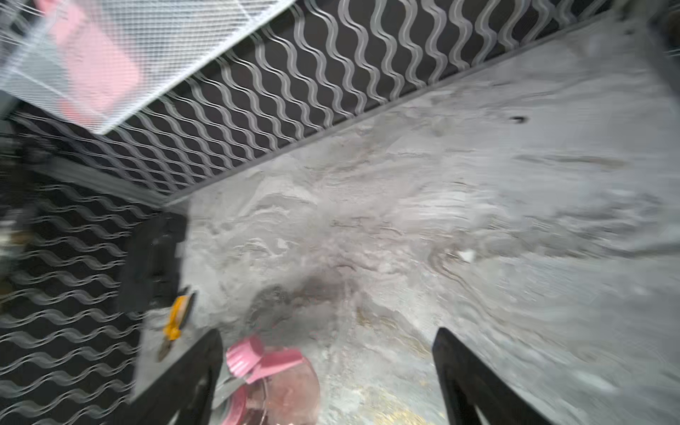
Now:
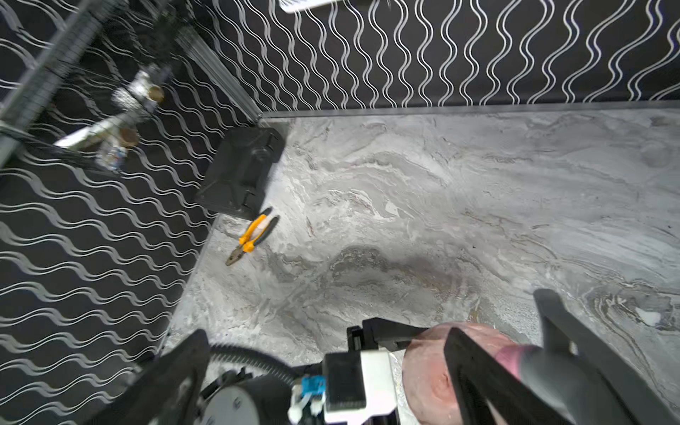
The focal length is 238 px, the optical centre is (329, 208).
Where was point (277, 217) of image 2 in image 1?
[195, 292]
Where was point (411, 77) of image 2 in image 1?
[263, 127]
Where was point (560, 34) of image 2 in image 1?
[339, 65]
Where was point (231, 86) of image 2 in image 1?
[122, 189]
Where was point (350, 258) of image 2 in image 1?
[260, 304]
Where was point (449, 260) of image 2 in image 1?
[332, 270]
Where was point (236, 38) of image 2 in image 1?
[102, 150]
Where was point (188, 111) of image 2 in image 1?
[81, 229]
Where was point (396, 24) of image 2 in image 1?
[222, 96]
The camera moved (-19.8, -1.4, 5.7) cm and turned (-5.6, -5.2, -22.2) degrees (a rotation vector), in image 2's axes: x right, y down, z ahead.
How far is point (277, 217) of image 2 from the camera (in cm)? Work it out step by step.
Same point in image 1: (195, 292)
Lens distortion: small
With the camera's turn undone = (195, 292) rotated by (5.6, 5.2, 22.2) degrees = (208, 215)
Parallax in x = 208 - 277 = -69 px
Pixels from centre = 208 - 329 = -121 px
Depth = (focal length * move right - pixels from centre * move ahead) / parallax = (238 * (-19.8) - (-121) * 5.7) / (-69) = (-4712.4 - (-689.7)) / (-69) = -4022.7 / (-69) = 58.3 cm
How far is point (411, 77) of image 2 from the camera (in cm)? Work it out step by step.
Same point in image 1: (263, 127)
Lens distortion: small, but non-square pixels can throw off triangulation
Depth ~ 51.8 cm
